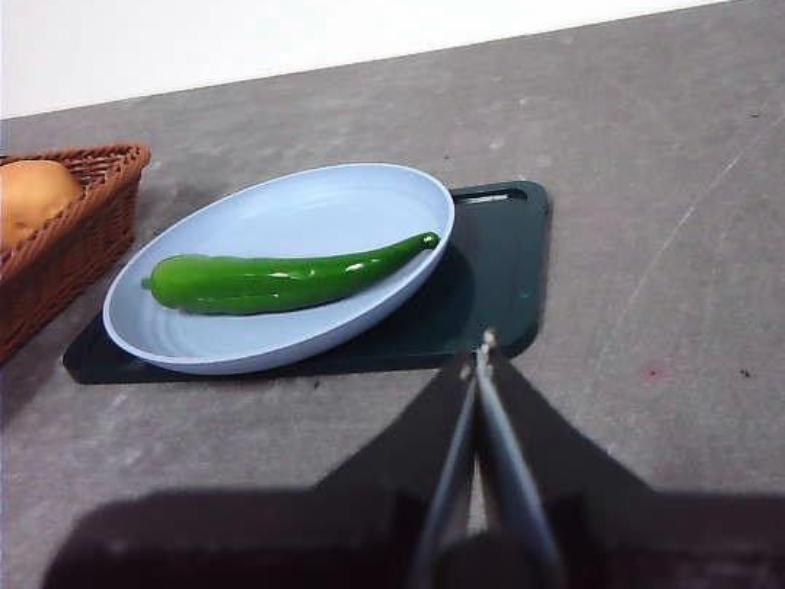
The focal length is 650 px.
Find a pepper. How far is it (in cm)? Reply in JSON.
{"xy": [284, 274], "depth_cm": 35.2}
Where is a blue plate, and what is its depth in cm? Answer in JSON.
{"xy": [293, 201], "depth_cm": 45.7}
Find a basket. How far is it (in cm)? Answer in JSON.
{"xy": [66, 232], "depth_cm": 40.0}
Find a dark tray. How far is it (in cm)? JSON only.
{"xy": [503, 274], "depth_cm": 36.1}
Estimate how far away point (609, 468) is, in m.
0.085
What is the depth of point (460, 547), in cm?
7.9
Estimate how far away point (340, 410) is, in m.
0.304
